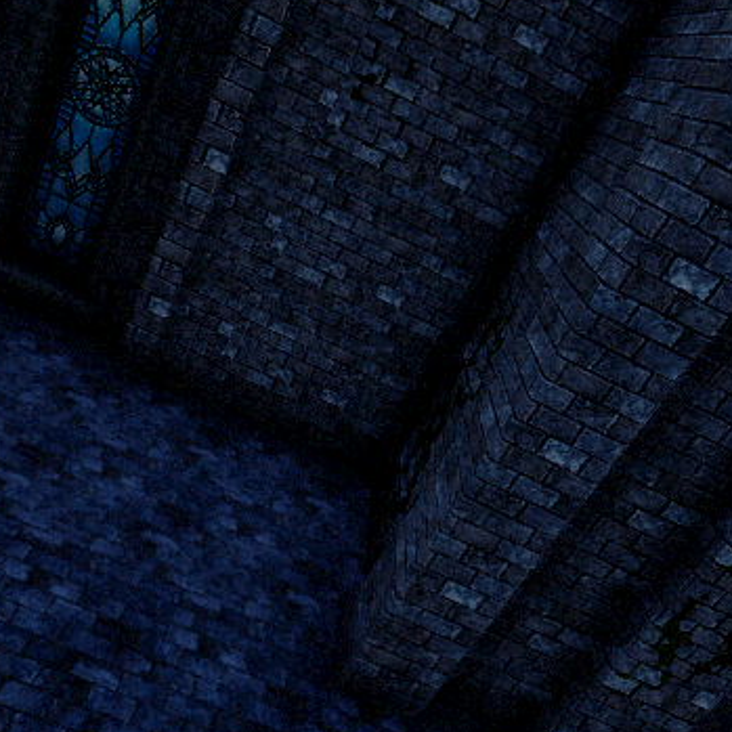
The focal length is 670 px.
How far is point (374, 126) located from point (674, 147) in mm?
3582

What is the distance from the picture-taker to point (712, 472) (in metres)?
5.28

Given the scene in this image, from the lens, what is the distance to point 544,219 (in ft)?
23.1

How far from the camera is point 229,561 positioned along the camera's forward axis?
21.8 ft

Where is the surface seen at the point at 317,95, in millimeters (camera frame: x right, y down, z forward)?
(-524, -2902, 6962)

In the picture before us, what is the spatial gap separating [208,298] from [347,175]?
226 centimetres

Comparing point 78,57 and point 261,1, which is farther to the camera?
point 78,57

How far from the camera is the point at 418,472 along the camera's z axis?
24.2 ft

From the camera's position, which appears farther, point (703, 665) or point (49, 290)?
point (49, 290)

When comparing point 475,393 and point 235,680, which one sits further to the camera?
point 475,393

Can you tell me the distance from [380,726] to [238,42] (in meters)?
6.62

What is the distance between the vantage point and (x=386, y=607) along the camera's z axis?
5.66 meters

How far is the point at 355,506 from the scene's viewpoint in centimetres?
833

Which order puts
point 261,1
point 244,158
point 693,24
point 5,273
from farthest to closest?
point 5,273 → point 244,158 → point 261,1 → point 693,24

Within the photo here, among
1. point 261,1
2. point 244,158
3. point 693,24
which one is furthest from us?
point 244,158

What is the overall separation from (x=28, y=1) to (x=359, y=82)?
3678 millimetres

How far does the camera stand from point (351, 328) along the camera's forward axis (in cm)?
813

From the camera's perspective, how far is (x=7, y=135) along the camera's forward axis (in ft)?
24.5

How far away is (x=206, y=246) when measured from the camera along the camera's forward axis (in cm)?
775

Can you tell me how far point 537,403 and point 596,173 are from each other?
8.75 ft

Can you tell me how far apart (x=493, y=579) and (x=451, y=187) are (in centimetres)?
411

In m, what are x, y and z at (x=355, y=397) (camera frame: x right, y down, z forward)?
(-0.15, 0.37, 8.54)

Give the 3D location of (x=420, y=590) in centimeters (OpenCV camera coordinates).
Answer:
(43, 178, 554)
